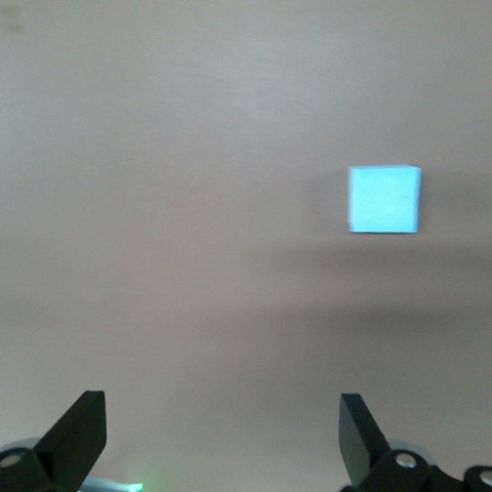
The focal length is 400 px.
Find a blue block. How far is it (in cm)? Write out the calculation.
Pixel: (383, 199)
Opposite edges: (384, 166), (384, 233)
Size in pixels = 233 − 166 = 67 px
Actual size ≈ 6.4 cm
Depth = focal length × actual size ÷ size in pixels = 400 × 6.4 ÷ 67 = 38.2 cm
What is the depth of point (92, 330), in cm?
54.7
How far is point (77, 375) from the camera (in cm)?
57.4
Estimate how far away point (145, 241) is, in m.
0.49
